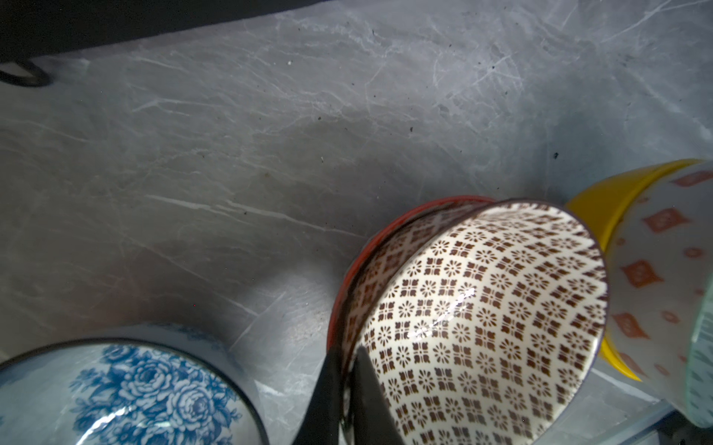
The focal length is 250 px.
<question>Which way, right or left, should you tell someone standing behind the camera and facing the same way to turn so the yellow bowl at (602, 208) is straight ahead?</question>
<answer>right</answer>
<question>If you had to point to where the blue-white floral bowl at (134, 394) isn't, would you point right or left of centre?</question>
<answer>right</answer>
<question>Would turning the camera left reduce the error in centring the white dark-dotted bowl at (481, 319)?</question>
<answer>no</answer>
